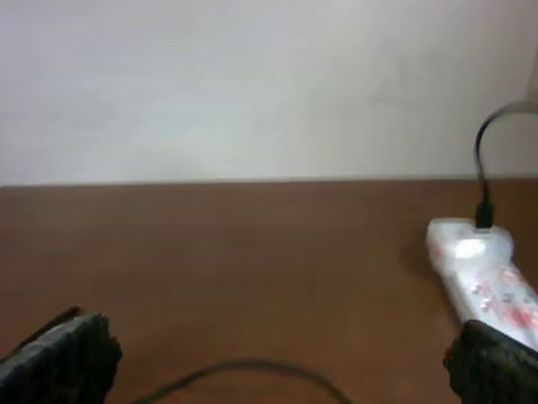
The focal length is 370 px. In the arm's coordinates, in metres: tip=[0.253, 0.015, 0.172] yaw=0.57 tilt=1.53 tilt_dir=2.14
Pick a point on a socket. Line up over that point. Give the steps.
Socket: at (497, 293)
Going straight down, the gripper lands: below the image
Error right in the image: about 0.181 m
Error up in the image: about 0.187 m
Image right, in the arm's axes = (cos(yaw), sin(yaw)) = (cos(0.57), sin(0.57)) = (0.842, 0.540)
Image up, in the arm's axes = (-sin(yaw), cos(yaw)) = (-0.540, 0.842)
Move = error right * image right + error up * image up = 0.181 * (0.842, 0.540) + 0.187 * (-0.540, 0.842) = (0.051, 0.255) m
Target = tip + move = (0.253, 0.015) + (0.051, 0.255) = (0.304, 0.270) m
Length of the move = sqrt(0.051^2 + 0.255^2) = 0.260 m
Lined up already (within 0.02 m)? 0.260 >= 0.02, so no
